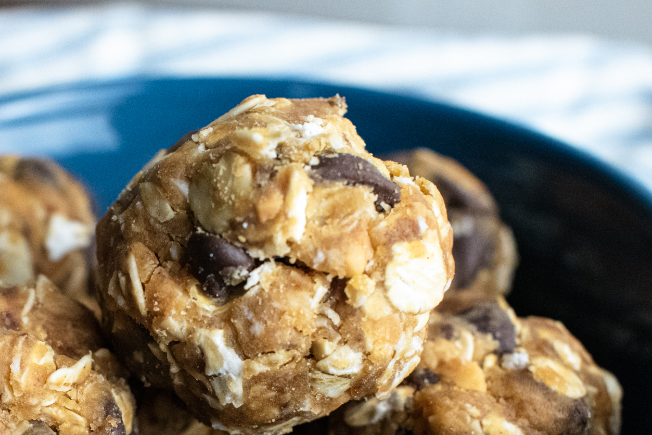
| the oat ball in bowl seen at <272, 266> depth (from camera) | 15.7 centimetres. |
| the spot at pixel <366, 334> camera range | 15.7 centimetres. |
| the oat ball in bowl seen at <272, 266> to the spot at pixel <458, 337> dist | 3.2 centimetres. |
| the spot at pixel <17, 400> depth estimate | 16.2 centimetres. |
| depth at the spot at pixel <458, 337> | 17.6 centimetres. |
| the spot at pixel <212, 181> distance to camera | 15.8 centimetres. |
